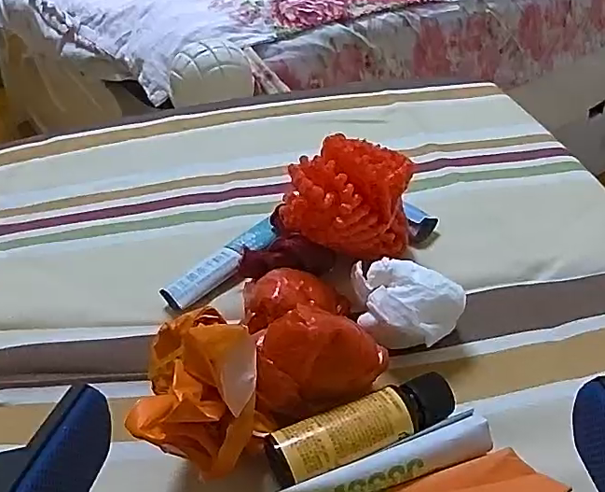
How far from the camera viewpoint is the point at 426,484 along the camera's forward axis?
18.3 centimetres

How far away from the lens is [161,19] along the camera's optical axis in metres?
0.672

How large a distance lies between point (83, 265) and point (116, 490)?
0.492 ft

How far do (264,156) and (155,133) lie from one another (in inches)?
4.18

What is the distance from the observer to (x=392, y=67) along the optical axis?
0.773m

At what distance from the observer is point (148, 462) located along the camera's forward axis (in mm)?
210

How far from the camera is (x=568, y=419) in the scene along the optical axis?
204mm

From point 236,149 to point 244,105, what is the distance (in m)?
0.078

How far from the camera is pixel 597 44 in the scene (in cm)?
112.2

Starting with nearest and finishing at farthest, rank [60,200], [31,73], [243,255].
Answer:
[243,255] → [60,200] → [31,73]

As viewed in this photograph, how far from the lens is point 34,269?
0.314 meters

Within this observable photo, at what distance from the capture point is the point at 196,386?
0.616 ft

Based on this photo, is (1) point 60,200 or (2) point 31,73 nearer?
(1) point 60,200

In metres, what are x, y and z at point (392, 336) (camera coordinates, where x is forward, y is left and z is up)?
(0.229, -0.037, -0.037)

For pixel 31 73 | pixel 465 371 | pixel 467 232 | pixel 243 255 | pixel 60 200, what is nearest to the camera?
pixel 465 371

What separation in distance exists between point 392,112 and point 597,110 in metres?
1.110

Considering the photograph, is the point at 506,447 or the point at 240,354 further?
the point at 506,447

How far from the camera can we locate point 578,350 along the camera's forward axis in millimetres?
230

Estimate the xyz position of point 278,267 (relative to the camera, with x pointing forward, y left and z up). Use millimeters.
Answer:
(266, 11, -10)

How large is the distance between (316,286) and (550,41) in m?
0.981

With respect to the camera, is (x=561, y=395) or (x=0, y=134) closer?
(x=561, y=395)

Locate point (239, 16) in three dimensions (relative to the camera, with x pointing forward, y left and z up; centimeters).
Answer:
(66.1, 8.1, 28.0)

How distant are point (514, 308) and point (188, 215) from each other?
7.73 inches
